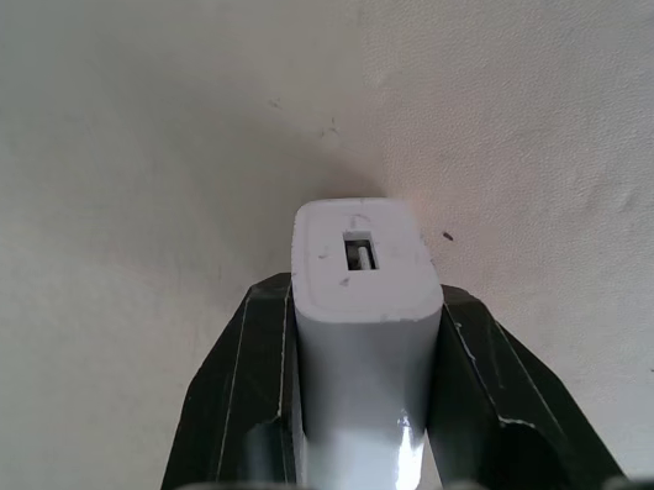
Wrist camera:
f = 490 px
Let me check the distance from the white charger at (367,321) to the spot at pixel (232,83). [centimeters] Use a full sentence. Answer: The 3D distance between the white charger at (367,321) and the spot at pixel (232,83) comes to 5.0 centimetres.
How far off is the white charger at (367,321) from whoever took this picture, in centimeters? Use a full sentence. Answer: The depth at the white charger at (367,321) is 6.9 centimetres.
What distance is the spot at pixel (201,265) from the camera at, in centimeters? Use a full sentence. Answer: The camera is separated from the spot at pixel (201,265) by 11.0 centimetres.
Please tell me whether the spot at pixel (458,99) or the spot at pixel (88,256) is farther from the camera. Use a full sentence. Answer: Of the pair the spot at pixel (458,99) and the spot at pixel (88,256), the one farther out is the spot at pixel (88,256).
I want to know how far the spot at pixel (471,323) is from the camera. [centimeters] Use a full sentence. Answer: The distance from the camera to the spot at pixel (471,323) is 7.5 centimetres.
